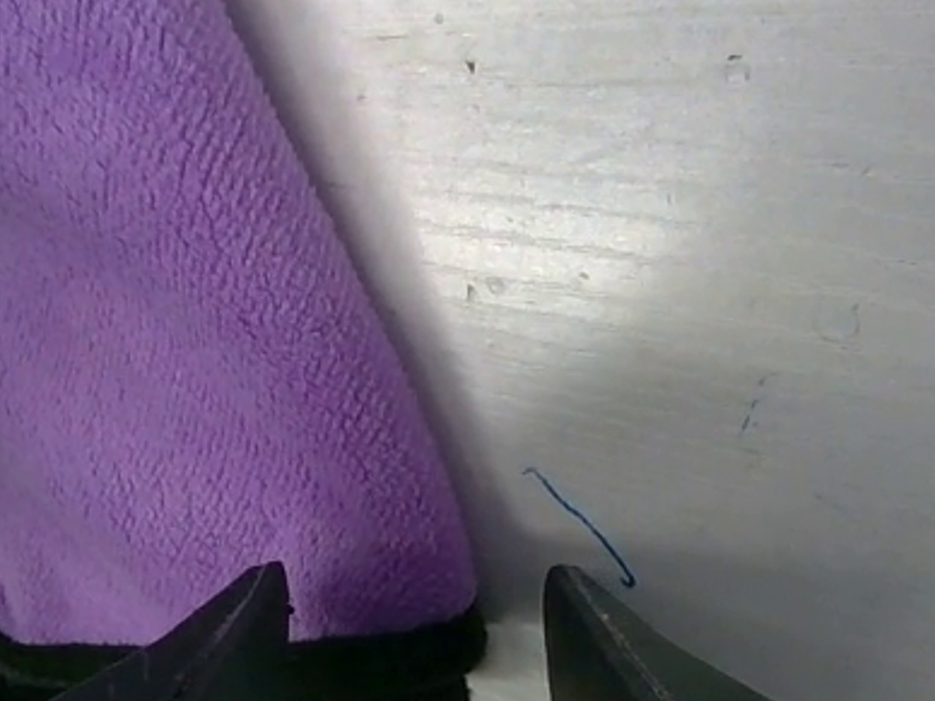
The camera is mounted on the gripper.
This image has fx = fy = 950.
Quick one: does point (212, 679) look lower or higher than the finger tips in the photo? Point (212, 679) is lower in the photo.
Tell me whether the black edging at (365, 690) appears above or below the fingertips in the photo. In the photo, the black edging at (365, 690) is below the fingertips.
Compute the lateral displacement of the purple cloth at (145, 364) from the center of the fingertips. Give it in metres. About 0.046 metres left.
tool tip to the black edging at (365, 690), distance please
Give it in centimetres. Approximately 2.0 centimetres.
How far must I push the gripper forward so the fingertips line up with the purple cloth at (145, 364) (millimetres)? About 36 millimetres, forward only.
